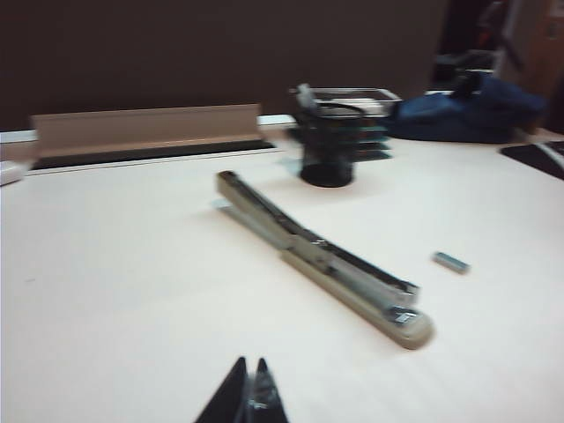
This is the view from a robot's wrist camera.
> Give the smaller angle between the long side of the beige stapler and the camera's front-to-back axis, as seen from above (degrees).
42 degrees.
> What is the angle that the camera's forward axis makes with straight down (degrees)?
61 degrees.
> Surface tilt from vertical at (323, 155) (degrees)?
4 degrees.
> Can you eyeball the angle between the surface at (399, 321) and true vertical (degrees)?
86 degrees.
